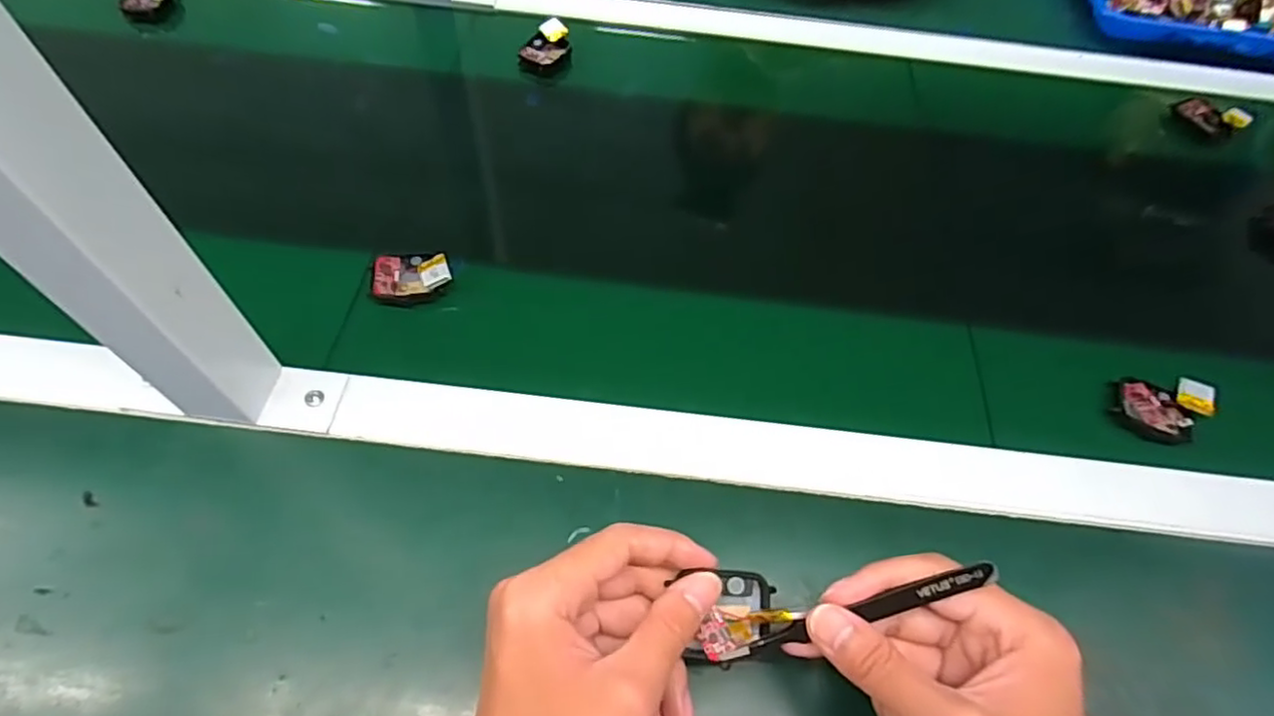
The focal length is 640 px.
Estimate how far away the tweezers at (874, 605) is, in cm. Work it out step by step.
Edge pixels: (752, 647), (995, 568)
Real size across the line of sight ≈ 10.8 cm
Size in the image = √((995 - 752)² + (647 - 568)²) = 256 px
Distance from the camera = focal length × real size / size in the image = 640 × 10.8 / 256 = 27.0 cm
